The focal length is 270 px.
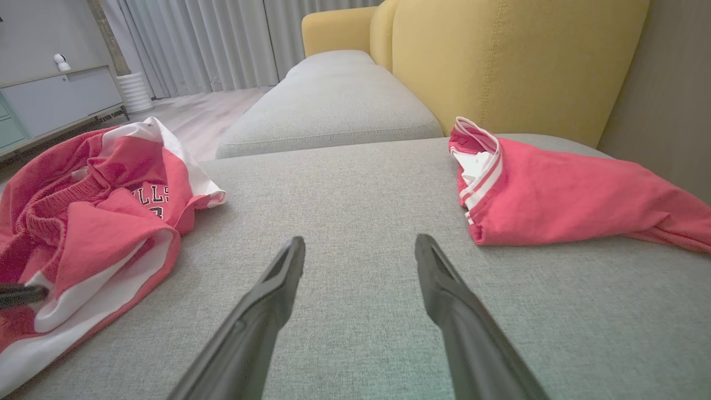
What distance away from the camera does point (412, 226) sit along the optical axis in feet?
0.775

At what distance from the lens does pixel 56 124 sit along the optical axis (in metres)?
1.893

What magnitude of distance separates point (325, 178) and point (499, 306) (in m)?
0.220

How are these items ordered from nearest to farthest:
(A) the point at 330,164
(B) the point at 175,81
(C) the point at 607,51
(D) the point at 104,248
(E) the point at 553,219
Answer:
(D) the point at 104,248
(E) the point at 553,219
(A) the point at 330,164
(C) the point at 607,51
(B) the point at 175,81

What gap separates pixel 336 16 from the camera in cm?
243.2

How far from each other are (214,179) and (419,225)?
0.861 ft

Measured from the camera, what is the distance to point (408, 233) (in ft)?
0.757

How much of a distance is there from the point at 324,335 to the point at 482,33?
1.934 ft

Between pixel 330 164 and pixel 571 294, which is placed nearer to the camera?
pixel 571 294

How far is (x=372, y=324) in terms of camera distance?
0.559 ft

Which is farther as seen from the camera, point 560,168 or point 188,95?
point 188,95

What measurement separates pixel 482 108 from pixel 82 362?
663mm

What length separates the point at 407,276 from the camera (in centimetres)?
19.5

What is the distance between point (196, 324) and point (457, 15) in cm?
72.5

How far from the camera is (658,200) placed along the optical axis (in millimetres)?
201

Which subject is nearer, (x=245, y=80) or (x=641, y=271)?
(x=641, y=271)

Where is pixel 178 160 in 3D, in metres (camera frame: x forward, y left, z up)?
(0.274, 0.180, 0.062)

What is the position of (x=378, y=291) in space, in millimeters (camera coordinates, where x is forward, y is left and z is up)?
(188, -16, -48)

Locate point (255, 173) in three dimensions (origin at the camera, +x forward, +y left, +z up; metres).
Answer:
(0.351, 0.128, 0.063)

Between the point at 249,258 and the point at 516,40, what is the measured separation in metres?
0.566

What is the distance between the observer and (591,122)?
553 millimetres

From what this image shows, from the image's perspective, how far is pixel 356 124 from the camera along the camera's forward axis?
628 millimetres

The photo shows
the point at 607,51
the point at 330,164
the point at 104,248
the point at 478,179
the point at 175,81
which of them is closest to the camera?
the point at 104,248
